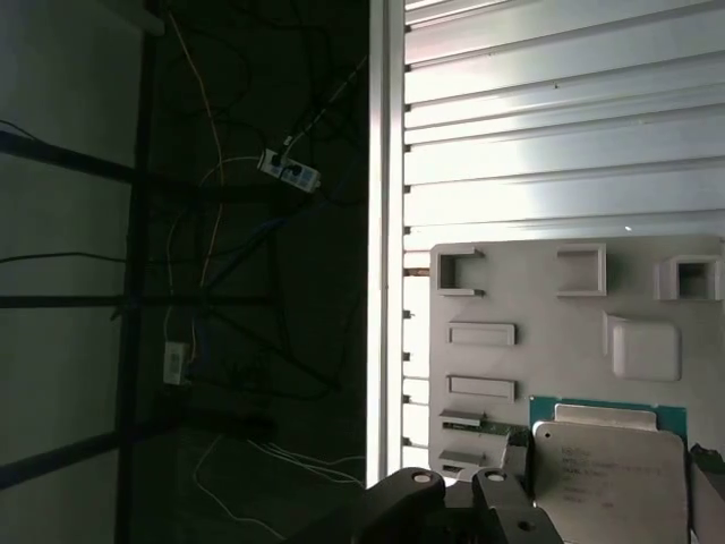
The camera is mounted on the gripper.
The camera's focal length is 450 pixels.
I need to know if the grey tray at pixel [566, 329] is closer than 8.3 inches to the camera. no
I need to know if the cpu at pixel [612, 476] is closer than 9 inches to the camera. yes
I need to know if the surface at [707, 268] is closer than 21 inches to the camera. yes
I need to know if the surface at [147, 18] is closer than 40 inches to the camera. no
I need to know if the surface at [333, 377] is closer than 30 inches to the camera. no
